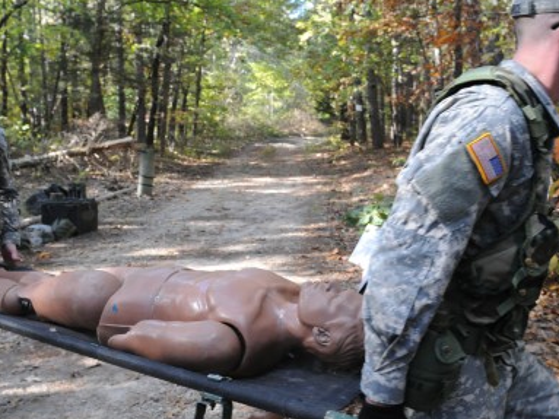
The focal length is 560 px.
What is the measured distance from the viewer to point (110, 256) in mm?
7431

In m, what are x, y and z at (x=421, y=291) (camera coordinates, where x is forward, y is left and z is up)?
(1.52, -0.39, -0.22)

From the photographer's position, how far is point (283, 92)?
40584 mm

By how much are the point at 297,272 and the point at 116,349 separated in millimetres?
4272

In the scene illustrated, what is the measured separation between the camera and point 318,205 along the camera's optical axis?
1168 cm

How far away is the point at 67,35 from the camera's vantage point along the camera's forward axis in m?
16.2

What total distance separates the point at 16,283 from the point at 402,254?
2.64m

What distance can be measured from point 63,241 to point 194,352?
6458 mm

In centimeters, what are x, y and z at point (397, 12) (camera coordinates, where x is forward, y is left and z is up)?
(1010, -214, 356)

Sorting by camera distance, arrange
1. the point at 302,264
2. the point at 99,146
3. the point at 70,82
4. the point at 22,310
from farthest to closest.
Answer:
the point at 70,82 > the point at 99,146 > the point at 302,264 > the point at 22,310

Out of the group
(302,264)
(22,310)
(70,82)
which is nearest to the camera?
(22,310)

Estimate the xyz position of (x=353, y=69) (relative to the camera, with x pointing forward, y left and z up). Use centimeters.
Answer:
(1777, -237, 445)

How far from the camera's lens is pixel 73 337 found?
278 centimetres

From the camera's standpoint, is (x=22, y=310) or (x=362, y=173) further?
(x=362, y=173)

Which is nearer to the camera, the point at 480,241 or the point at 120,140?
the point at 480,241

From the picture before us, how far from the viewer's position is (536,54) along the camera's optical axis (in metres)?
1.71

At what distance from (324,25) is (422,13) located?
937cm

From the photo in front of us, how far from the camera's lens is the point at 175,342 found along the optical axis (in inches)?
96.0

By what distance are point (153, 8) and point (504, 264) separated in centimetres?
1675

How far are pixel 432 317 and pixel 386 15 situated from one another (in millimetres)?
9807

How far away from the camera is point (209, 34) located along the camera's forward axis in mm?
23686

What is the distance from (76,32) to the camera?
52.2 feet

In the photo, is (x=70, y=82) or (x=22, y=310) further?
(x=70, y=82)
